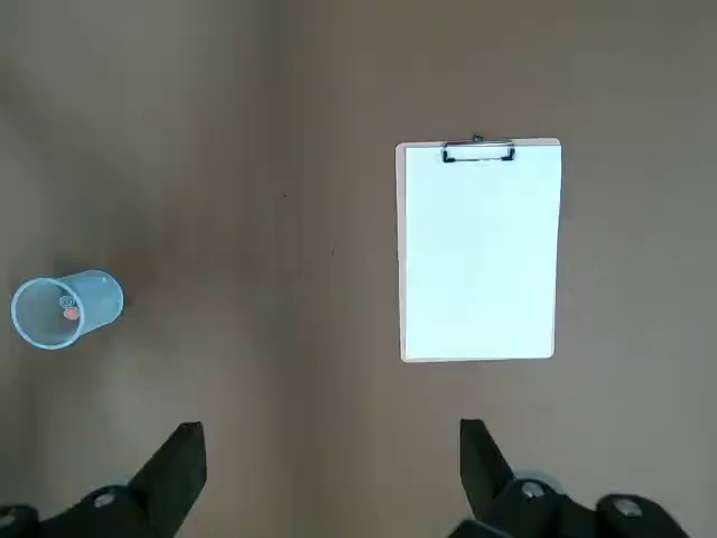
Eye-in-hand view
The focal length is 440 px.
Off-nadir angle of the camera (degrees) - 8 deg
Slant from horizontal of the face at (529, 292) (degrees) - 0 deg
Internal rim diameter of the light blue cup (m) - 0.082 metres
